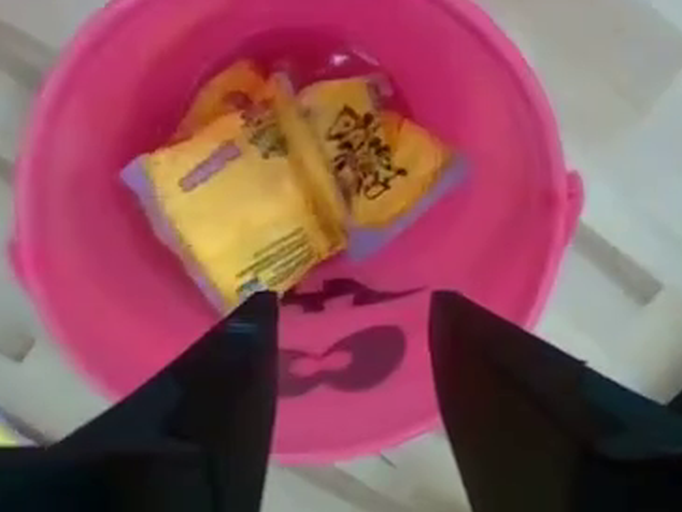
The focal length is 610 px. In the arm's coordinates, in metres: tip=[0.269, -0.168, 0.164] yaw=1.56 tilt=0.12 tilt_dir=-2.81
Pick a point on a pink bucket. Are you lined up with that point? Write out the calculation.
Pink bucket: pixel (286, 189)
Spot straight below the gripper: (354, 191)
Error right in the picture ≈ -0.024 m
Error up in the picture ≈ 0.003 m
Picture right, in the arm's axes = (cos(yaw), sin(yaw)) = (cos(1.56), sin(1.56)) = (0.011, 1.000)
Picture up, in the arm's axes = (-sin(yaw), cos(yaw)) = (-1.000, 0.011)
Move = error right · picture right + error up · picture up = -0.024 · (0.011, 1.000) + 0.003 · (-1.000, 0.011) = (-0.003, -0.024) m
Goal = tip + move = (0.269, -0.168) + (-0.003, -0.024) = (0.266, -0.192) m
Distance to move = √((-0.003)² + (-0.024)²) = 0.024 m
Lined up (within 0.02 m)? 0.024 ≥ 0.02, so no
